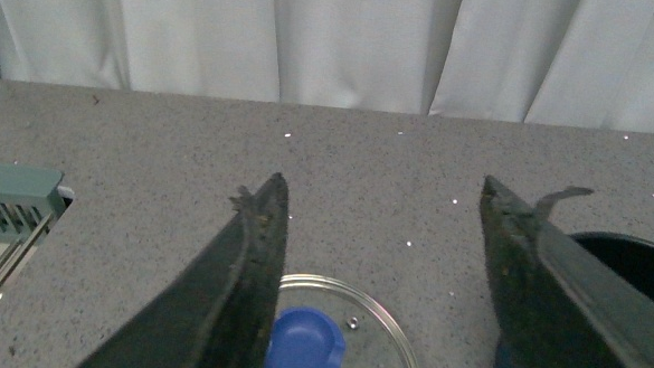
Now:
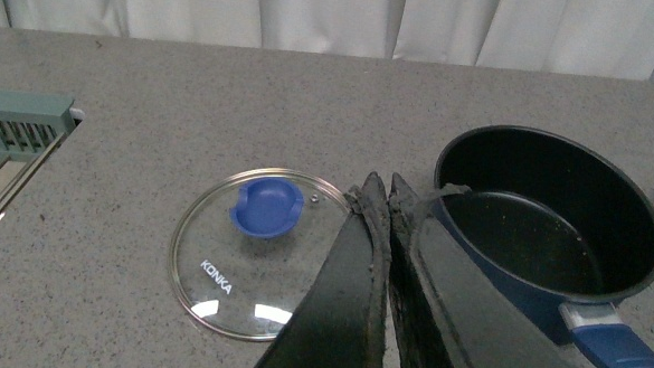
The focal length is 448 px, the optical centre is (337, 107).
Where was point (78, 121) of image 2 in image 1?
[68, 201]
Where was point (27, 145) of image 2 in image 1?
[8, 225]
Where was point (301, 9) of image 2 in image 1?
[325, 60]
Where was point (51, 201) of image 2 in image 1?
[25, 325]
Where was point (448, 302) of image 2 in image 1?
on the gripper
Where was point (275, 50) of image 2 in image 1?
[295, 105]
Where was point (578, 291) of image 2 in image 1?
out of view
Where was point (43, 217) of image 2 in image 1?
[12, 350]
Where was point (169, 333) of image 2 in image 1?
out of view
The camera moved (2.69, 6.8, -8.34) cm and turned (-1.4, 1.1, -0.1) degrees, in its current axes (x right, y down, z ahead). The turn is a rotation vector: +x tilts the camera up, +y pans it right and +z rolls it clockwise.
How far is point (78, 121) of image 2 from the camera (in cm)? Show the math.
Match in image 1: (68, 201)
Lens distortion: small
Without the rotation = (68, 201) rotated by (1.4, -1.1, 0.1) degrees = (57, 190)
Parallax in y = 190 - 121 = 69 px
Pixels from centre = 190 - 107 = 83 px
Depth = (focal length * move down - pixels from centre * move ahead) / parallax = (448 * 6.8 - 83 * (-8.34)) / 69 = (3046.4 - (-692.22)) / 69 = 3738.62 / 69 = 54.2 cm
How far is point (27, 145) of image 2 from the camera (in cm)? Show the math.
Match in image 1: (8, 225)
Lens distortion: small
Without the rotation = (8, 225) rotated by (1.4, -1.1, 0.1) degrees = (-4, 214)
Parallax in y = 214 - 145 = 69 px
Pixels from centre = 214 - 107 = 107 px
Depth = (focal length * move down - pixels from centre * move ahead) / parallax = (448 * 6.8 - 107 * (-8.34)) / 69 = (3046.4 - (-892.38)) / 69 = 3938.78 / 69 = 57.1 cm
